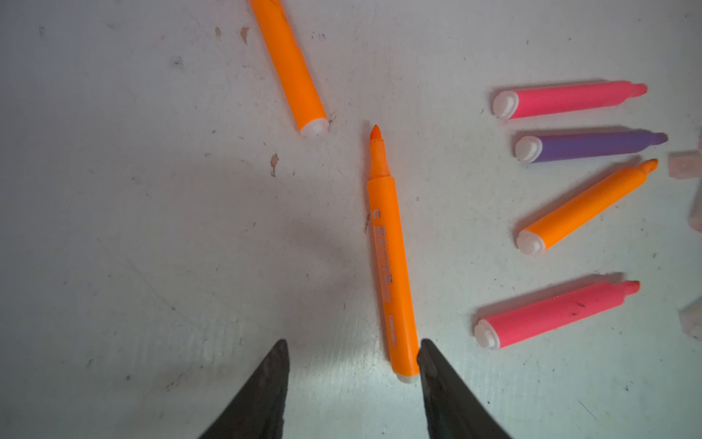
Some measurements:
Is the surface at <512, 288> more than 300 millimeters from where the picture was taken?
no
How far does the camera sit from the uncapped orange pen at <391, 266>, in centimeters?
12.4 centimeters
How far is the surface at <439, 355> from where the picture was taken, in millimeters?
82 millimeters
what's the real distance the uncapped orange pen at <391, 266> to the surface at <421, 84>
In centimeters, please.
9.9 centimeters
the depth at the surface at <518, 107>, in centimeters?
14.0 centimeters
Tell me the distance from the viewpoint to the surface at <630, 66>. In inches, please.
7.0 inches
